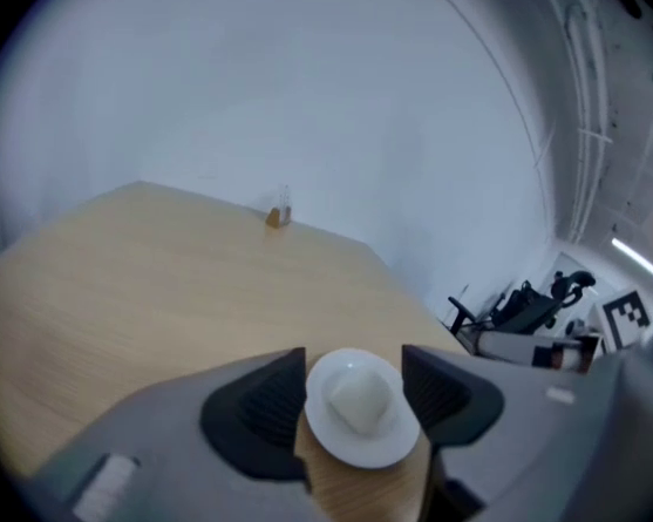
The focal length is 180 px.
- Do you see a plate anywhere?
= Yes
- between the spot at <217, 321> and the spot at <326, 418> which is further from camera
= spot at <217, 321>
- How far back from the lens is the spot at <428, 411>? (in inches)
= 2.3
